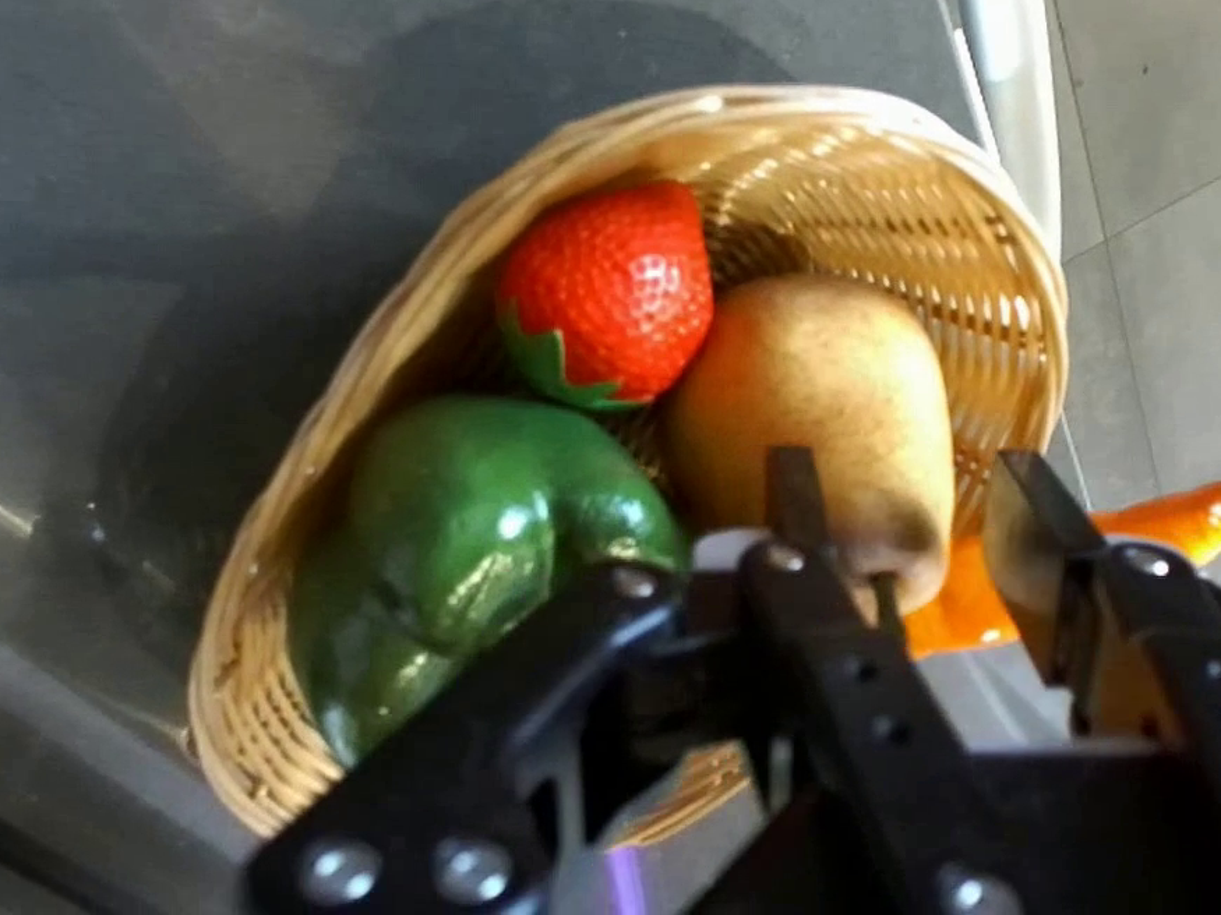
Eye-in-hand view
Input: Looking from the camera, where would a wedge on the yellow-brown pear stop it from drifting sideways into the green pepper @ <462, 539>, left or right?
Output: left
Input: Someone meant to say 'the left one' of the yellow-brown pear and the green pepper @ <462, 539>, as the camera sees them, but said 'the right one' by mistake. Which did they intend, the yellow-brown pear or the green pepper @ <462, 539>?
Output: the green pepper
